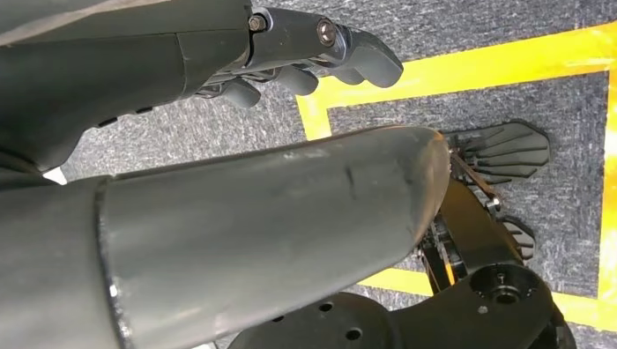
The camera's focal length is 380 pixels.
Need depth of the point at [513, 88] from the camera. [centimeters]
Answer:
Maybe 58.2 cm.
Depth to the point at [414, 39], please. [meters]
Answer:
Maybe 0.620 m.
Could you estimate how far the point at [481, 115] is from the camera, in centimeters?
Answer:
Somewhere near 62.4 cm.
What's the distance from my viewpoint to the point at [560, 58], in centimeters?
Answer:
Close to 53.7 cm.
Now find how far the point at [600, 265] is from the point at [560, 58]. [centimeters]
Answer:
The distance is about 37.7 cm.
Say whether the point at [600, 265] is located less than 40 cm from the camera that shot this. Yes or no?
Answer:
No.
